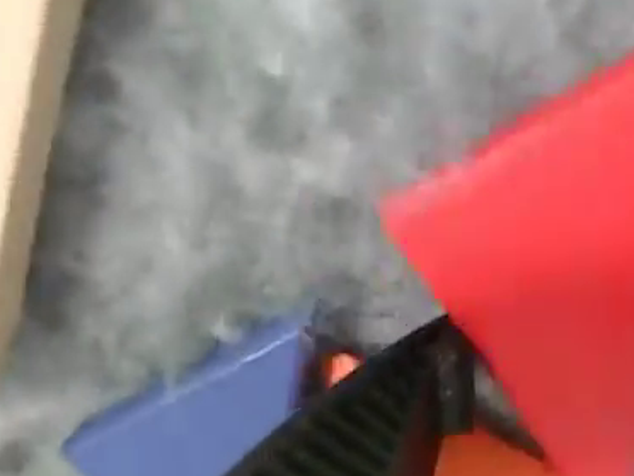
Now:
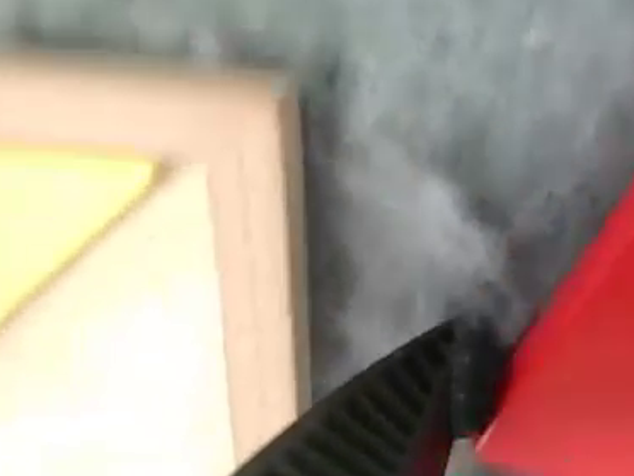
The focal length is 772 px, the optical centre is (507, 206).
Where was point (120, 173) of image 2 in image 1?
out of view
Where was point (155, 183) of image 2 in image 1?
out of view
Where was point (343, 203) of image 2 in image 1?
out of view
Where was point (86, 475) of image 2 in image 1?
out of view
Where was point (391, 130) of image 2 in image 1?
out of view
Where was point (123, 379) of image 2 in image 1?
out of view
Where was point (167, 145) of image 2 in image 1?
out of view
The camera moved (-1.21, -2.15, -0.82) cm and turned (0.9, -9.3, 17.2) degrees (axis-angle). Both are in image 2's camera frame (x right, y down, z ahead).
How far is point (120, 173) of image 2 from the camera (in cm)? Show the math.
Same point in image 1: out of view, so can't triangulate
Depth by eye ≈ 9.8 cm
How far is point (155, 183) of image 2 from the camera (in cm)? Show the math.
Same point in image 1: out of view, so can't triangulate
Depth by eye ≈ 10.3 cm
